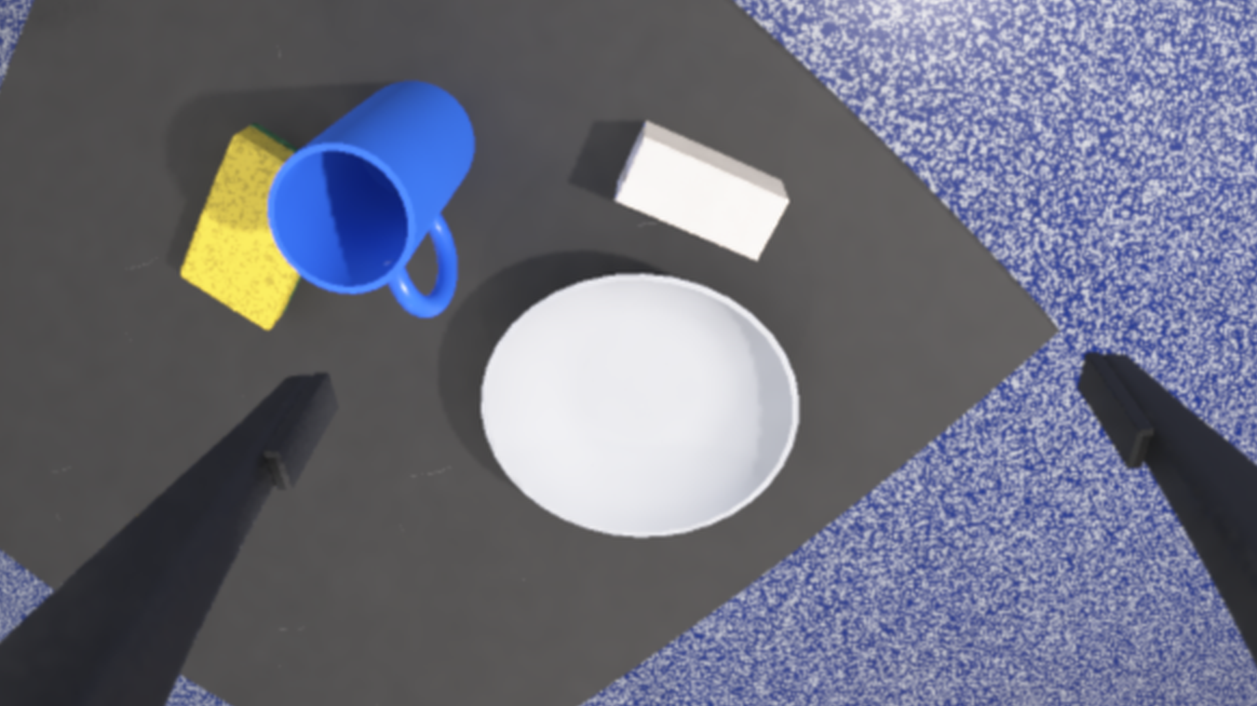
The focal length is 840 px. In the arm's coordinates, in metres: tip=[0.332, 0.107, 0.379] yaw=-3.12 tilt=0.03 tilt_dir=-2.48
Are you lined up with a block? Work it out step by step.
Block: at (700, 191)
Going straight down, the gripper lands at: (680, 10)
Gap right in the picture ≈ 0.007 m
Gap up in the picture ≈ -0.084 m
Picture right, in the arm's axes = (cos(yaw), sin(yaw)) = (cos(-3.12), sin(-3.12)) = (-1.000, -0.022)
Picture up, in the arm's axes = (-sin(yaw), cos(yaw)) = (0.022, -1.000)
Move = gap right * picture right + gap up * picture up = 0.007 * (-1.000, -0.022) + (-0.084) * (0.022, -1.000) = (-0.009, 0.084) m
Target = tip + move = (0.332, 0.107) + (-0.009, 0.084) = (0.323, 0.191) m
Length of the move = sqrt((-0.009)^2 + 0.084^2) = 0.084 m
Lined up (within 0.02 m)? 0.084 >= 0.02, so no
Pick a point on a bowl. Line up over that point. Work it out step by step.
Bowl: at (640, 404)
Going straight down, the gripper lands at: (680, 10)
Gap right in the picture ≈ -0.032 m
Gap up in the picture ≈ -0.226 m
Picture right, in the arm's axes = (cos(yaw), sin(yaw)) = (cos(-3.12), sin(-3.12)) = (-1.000, -0.022)
Picture up, in the arm's axes = (-sin(yaw), cos(yaw)) = (0.022, -1.000)
Move = gap right * picture right + gap up * picture up = -0.032 * (-1.000, -0.022) + (-0.226) * (0.022, -1.000) = (0.027, 0.227) m
Target = tip + move = (0.332, 0.107) + (0.027, 0.227) = (0.359, 0.334) m
Length of the move = sqrt(0.027^2 + 0.227^2) = 0.229 m
Lined up before the move (within 0.02 m)? 0.229 >= 0.02, so no
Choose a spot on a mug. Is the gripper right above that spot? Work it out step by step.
Mug: at (361, 208)
Going straight down, the gripper lands at: (680, 10)
Gap right in the picture ≈ -0.164 m
Gap up in the picture ≈ -0.081 m
Picture right, in the arm's axes = (cos(yaw), sin(yaw)) = (cos(-3.12), sin(-3.12)) = (-1.000, -0.022)
Picture up, in the arm's axes = (-sin(yaw), cos(yaw)) = (0.022, -1.000)
Move = gap right * picture right + gap up * picture up = -0.164 * (-1.000, -0.022) + (-0.081) * (0.022, -1.000) = (0.162, 0.085) m
Target = tip + move = (0.332, 0.107) + (0.162, 0.085) = (0.494, 0.192) m
Length of the move = sqrt(0.162^2 + 0.085^2) = 0.183 m
Lined up (within 0.02 m)? 0.183 >= 0.02, so no
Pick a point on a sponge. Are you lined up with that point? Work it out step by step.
Sponge: at (242, 234)
Going straight down, the gripper lands at: (680, 10)
Gap right in the picture ≈ -0.244 m
Gap up in the picture ≈ -0.096 m
Picture right, in the arm's axes = (cos(yaw), sin(yaw)) = (cos(-3.12), sin(-3.12)) = (-1.000, -0.022)
Picture up, in the arm's axes = (-sin(yaw), cos(yaw)) = (0.022, -1.000)
Move = gap right * picture right + gap up * picture up = -0.244 * (-1.000, -0.022) + (-0.096) * (0.022, -1.000) = (0.242, 0.101) m
Target = tip + move = (0.332, 0.107) + (0.242, 0.101) = (0.574, 0.208) m
Length of the move = sqrt(0.242^2 + 0.101^2) = 0.262 m
Lined up (within 0.02 m)? 0.262 >= 0.02, so no
